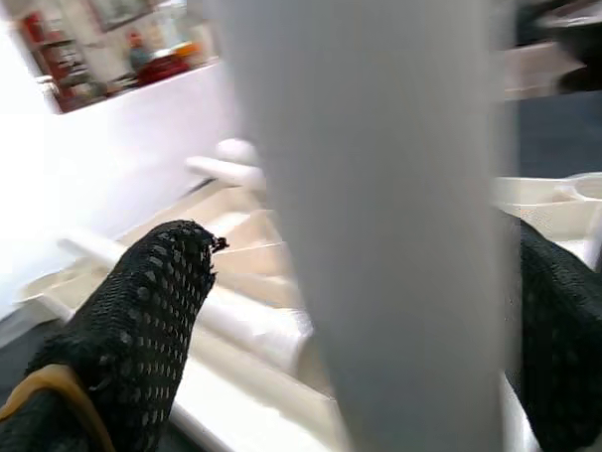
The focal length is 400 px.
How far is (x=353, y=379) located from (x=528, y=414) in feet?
0.101

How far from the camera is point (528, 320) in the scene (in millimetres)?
66

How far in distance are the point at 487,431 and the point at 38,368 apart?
2.50 inches

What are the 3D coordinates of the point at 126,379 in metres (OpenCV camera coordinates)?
(-0.025, 0.022, 0.057)

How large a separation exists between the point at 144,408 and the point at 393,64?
0.059 meters

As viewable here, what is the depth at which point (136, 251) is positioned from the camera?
75mm

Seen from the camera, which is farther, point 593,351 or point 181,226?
point 181,226

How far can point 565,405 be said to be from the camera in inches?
2.45

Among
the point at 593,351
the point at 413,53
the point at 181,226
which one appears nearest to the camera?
the point at 413,53

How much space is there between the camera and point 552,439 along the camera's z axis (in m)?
0.062

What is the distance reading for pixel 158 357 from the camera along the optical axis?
0.214ft

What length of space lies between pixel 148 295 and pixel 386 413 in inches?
1.68

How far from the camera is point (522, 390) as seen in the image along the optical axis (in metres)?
0.068

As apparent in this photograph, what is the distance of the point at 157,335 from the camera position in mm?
65

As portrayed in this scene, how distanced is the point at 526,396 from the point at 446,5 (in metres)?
0.063

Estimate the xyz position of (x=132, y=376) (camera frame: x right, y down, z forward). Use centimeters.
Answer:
(-2.5, 2.2, 5.8)

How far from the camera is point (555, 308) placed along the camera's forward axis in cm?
6.1

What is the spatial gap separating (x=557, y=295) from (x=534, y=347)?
0.010m

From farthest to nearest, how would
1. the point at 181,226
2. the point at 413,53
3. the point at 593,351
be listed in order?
1. the point at 181,226
2. the point at 593,351
3. the point at 413,53

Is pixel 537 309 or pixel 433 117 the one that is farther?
pixel 537 309

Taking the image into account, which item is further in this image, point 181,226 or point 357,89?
point 181,226

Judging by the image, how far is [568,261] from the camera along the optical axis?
6.2 cm

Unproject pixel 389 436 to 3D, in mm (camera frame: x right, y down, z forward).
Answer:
(14, 34, 64)
